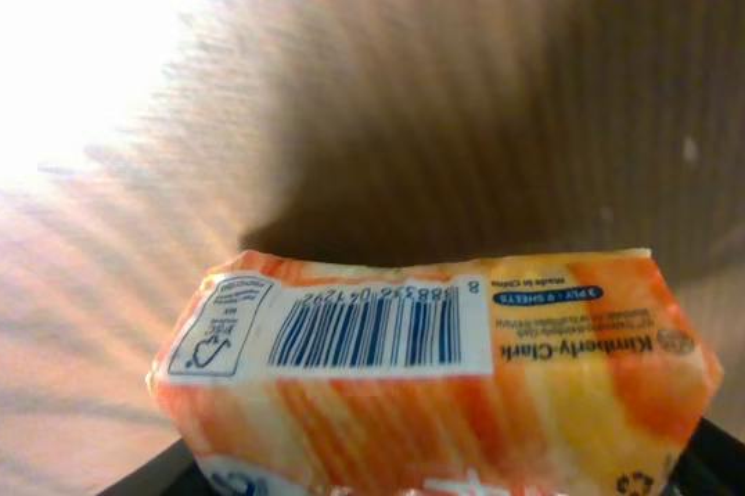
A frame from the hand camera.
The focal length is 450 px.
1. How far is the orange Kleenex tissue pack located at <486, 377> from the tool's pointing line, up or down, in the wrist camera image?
That's 3.5 centimeters up, gripper frame.
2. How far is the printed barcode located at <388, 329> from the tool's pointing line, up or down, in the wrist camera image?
That's 3.6 centimeters up, gripper frame.
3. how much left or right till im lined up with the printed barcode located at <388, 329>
0.5 centimeters to the left or so.
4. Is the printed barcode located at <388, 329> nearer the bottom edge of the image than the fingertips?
No.
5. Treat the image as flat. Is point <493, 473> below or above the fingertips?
Point <493, 473> appears below the fingertips in the image.
